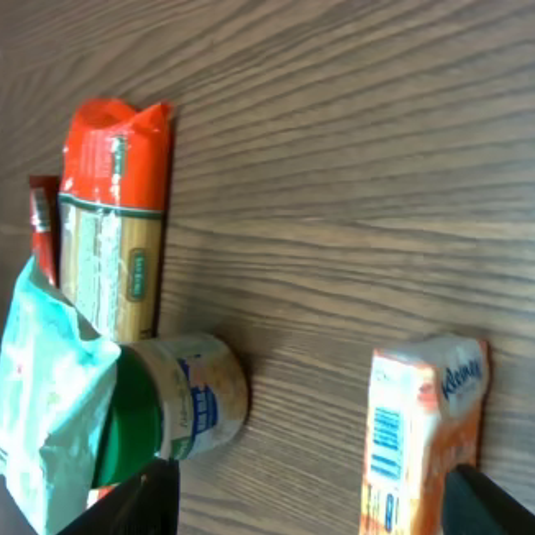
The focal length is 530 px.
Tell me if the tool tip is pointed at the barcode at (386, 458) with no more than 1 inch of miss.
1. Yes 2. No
2
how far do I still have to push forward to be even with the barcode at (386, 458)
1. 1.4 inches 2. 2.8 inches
2
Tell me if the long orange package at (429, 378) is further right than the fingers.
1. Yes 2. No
1
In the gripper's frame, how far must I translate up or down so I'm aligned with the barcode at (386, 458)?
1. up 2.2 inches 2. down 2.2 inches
2
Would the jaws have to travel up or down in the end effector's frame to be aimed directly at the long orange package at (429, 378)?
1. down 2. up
1
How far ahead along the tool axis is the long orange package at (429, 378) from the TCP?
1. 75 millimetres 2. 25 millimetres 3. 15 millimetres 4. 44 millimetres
1
